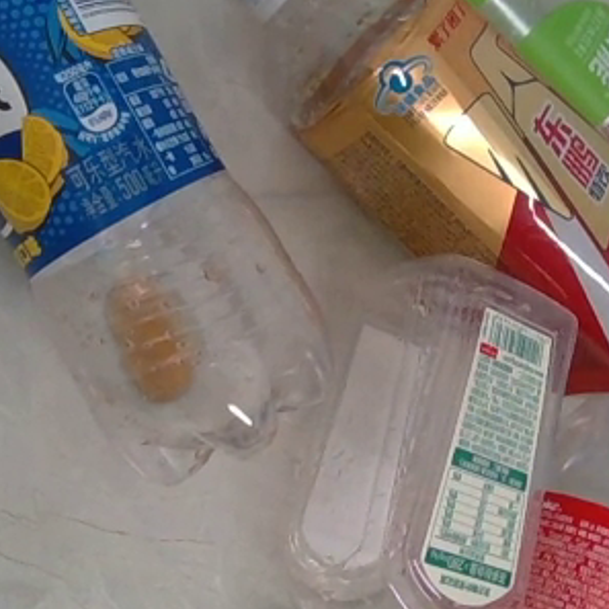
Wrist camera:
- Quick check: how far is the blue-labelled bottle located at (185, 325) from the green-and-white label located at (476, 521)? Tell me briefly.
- roughly 9 cm
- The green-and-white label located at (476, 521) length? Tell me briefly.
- About 8 cm.
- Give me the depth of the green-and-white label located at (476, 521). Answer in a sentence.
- I'd say 21 cm.
